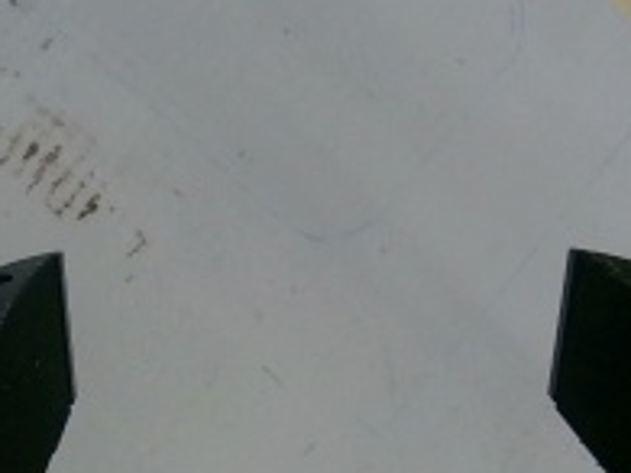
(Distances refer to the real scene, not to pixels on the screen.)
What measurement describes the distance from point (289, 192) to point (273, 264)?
0.126 ft

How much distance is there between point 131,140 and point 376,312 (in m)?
0.158

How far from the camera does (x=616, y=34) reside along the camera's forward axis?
1.292 ft

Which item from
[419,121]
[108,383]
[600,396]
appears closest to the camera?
[600,396]

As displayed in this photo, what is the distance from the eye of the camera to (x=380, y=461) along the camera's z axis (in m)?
0.354

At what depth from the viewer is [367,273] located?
367 mm

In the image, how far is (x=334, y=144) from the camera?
37.6 cm

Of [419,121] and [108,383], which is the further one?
[419,121]

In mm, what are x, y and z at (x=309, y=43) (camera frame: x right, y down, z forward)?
(-4, -104, 383)

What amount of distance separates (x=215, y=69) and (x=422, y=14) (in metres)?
0.115

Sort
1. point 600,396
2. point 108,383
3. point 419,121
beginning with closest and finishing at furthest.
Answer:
1. point 600,396
2. point 108,383
3. point 419,121

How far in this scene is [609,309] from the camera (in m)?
0.094

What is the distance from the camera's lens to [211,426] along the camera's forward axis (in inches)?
13.85

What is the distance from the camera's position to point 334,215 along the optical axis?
0.370 metres

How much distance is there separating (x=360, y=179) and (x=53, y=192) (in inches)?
6.43

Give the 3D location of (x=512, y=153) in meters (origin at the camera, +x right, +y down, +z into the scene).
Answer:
(0.101, -0.043, 0.381)

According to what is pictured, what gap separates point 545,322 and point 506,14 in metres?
0.164

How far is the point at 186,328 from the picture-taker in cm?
35.8

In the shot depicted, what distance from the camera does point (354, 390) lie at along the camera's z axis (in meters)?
0.358

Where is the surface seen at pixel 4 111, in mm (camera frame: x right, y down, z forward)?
(-169, -68, 369)

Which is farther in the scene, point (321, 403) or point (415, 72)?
point (415, 72)

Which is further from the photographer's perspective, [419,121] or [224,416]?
[419,121]

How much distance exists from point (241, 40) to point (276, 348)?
0.544 feet
